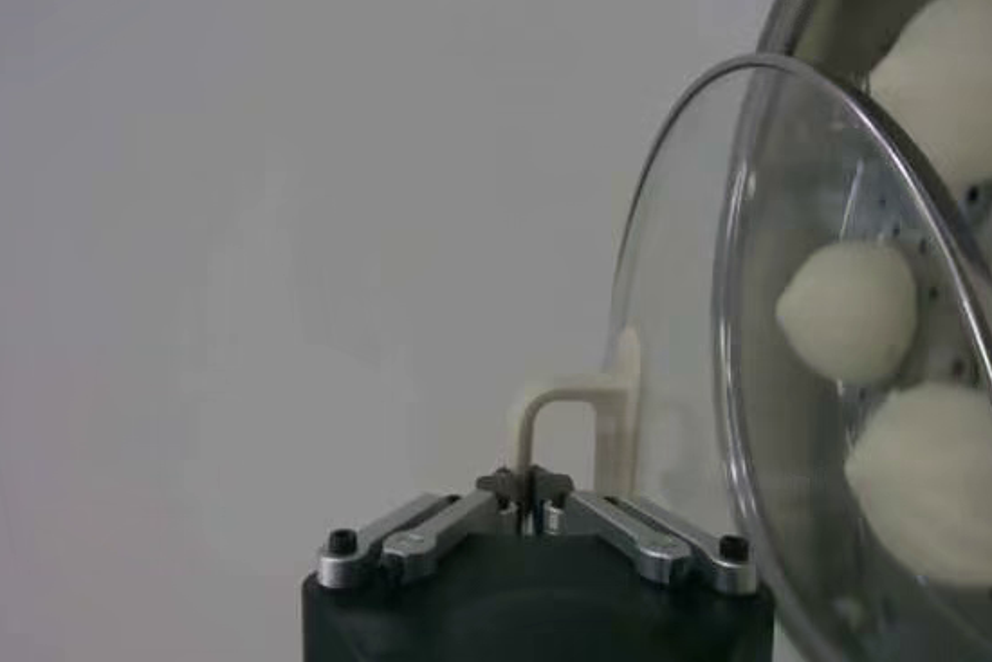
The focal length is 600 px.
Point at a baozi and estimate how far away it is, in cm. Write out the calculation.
Location: (850, 305)
Edge pixels: (814, 369), (894, 248)
Size in the image = sqrt((894 - 814)^2 + (369 - 248)^2) = 145 px
True size: about 7.0 cm
Distance = focal length * true size / size in the image = 600 * 7.0 / 145 = 29.0 cm
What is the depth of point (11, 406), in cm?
56.3
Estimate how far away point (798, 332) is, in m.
0.30
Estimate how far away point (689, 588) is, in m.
0.14
